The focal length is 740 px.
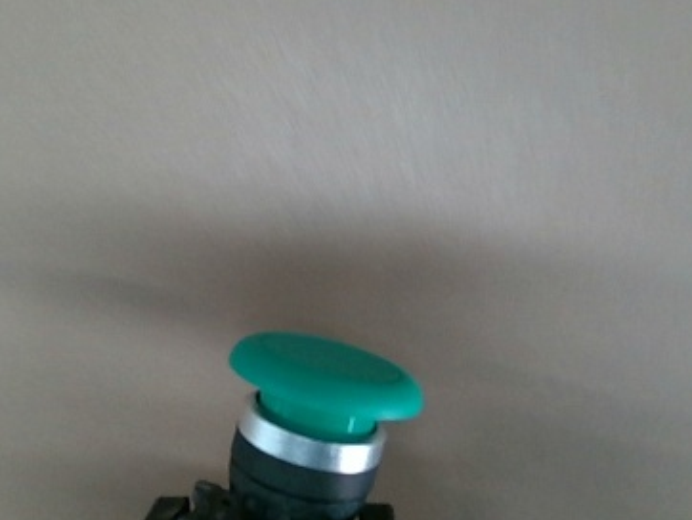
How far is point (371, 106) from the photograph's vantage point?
0.651ft

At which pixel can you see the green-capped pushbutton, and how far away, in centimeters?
[322, 379], 14.1 centimeters

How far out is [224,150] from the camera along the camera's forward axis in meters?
0.201

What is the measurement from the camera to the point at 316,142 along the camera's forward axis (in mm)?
200

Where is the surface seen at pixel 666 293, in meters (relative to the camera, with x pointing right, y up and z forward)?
(0.086, -0.009, 0.200)

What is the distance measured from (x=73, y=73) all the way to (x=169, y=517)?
0.122 metres

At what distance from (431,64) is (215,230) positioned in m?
0.073

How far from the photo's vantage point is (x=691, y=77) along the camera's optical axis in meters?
0.195

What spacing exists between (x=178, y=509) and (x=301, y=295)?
7.2 cm

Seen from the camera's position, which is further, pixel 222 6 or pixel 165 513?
pixel 222 6

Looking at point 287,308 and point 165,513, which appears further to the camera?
point 287,308

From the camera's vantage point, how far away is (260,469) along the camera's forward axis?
138mm

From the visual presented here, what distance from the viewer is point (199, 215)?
202mm

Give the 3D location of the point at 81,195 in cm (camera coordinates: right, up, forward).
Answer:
(-7.3, 1.8, 20.3)

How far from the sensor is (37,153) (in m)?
0.202

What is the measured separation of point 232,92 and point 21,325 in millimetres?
89

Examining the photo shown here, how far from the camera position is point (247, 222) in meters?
0.202
